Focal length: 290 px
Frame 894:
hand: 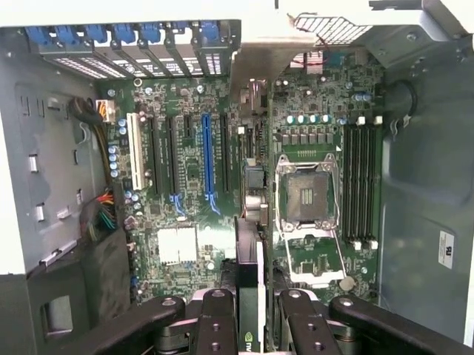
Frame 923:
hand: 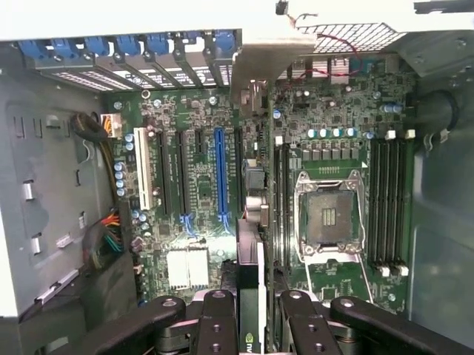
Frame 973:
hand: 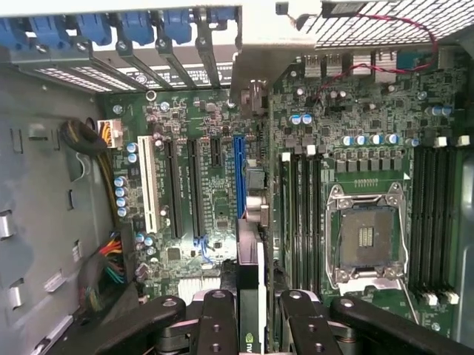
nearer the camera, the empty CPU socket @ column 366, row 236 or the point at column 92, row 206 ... point at column 92, row 206
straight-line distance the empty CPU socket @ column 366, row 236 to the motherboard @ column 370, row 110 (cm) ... 11.7
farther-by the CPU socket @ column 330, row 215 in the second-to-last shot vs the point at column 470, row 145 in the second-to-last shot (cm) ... 8.7
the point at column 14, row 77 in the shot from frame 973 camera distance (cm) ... 15.9
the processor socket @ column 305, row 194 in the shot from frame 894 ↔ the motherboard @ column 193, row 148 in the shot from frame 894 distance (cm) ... 14.3
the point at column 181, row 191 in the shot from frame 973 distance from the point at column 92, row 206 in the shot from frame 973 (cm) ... 7.5
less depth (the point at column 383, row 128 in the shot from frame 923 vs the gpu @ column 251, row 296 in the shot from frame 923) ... gpu @ column 251, row 296 in the shot from frame 923
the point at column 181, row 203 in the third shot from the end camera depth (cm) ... 34.7
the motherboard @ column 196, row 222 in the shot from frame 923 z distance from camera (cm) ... 32.1
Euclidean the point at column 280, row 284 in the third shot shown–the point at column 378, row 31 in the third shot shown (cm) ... 17.0
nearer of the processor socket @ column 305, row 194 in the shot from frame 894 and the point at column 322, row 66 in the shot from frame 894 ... point at column 322, row 66 in the shot from frame 894
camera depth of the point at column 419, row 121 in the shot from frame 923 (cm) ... 29.7
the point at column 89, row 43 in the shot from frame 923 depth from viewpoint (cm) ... 18.1
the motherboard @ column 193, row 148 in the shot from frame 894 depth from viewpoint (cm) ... 33.9
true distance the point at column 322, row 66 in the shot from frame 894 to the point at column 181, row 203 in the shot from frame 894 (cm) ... 21.8
